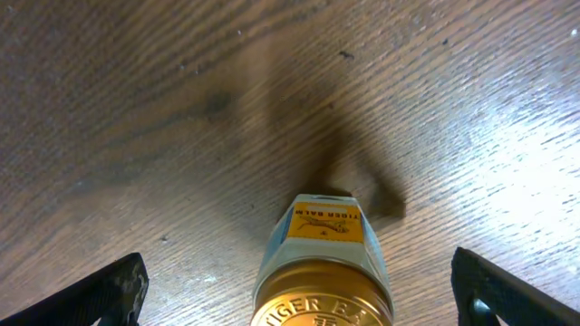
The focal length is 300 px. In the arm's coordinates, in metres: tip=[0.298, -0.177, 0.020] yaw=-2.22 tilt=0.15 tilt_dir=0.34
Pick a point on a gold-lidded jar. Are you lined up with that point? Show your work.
Gold-lidded jar: pixel (323, 271)
Spot straight below the gripper: (286, 269)
Offset right in the image ≈ 0.012 m
Offset up in the image ≈ 0.013 m
Image right, in the arm's axes = (cos(yaw), sin(yaw)) = (cos(-2.22), sin(-2.22)) = (-0.605, -0.797)
Image up, in the arm's axes = (-sin(yaw), cos(yaw)) = (0.797, -0.605)
Move = offset right · image right + offset up · image up = 0.012 · (-0.605, -0.797) + 0.013 · (0.797, -0.605) = (0.003, -0.017) m
Goal = tip + move = (0.298, -0.177) + (0.003, -0.017) = (0.301, -0.194) m
Length of the move = √(0.003² + (-0.017)²) = 0.017 m
Lined up (within 0.02 m)? 0.017 < 0.02, so yes
